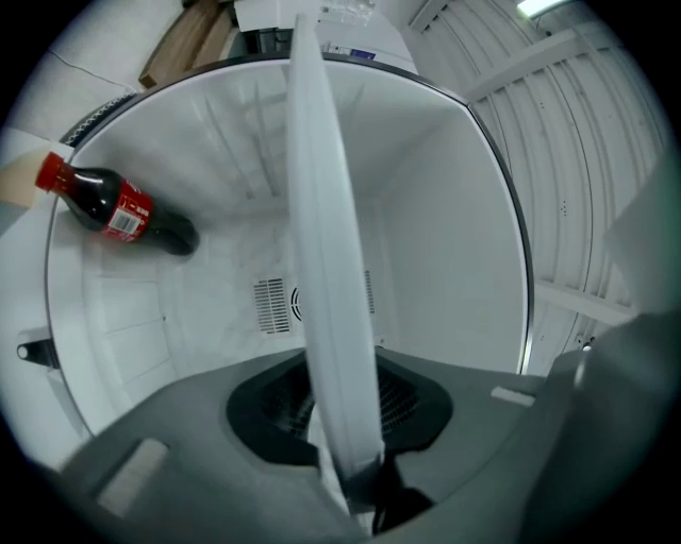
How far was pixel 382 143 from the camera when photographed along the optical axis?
0.505 feet

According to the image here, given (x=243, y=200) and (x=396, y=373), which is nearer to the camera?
(x=396, y=373)

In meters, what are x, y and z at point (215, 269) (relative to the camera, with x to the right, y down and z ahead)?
(-0.206, 0.002, 0.228)

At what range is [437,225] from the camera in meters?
0.16

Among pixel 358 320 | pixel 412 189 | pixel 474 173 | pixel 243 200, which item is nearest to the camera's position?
pixel 358 320

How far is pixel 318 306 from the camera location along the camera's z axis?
63 mm

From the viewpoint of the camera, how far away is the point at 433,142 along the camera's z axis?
0.435ft

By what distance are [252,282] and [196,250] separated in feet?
0.39

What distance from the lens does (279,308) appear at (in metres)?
0.25

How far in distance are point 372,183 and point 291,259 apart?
0.18 meters

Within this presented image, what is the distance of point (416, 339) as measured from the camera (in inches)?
8.65

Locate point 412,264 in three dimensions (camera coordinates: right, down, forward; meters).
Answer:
(0.103, -0.006, 0.214)

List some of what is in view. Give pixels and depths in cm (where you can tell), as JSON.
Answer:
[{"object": "shelf", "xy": [320, 214], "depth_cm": 6.7}, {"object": "cola bottle", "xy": [112, 207]}]

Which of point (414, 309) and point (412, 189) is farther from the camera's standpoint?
point (414, 309)

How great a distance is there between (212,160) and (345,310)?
20.9 cm

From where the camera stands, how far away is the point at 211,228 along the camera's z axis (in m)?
0.23

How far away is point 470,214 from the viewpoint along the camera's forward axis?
0.12 metres

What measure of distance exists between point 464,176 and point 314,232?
157 mm
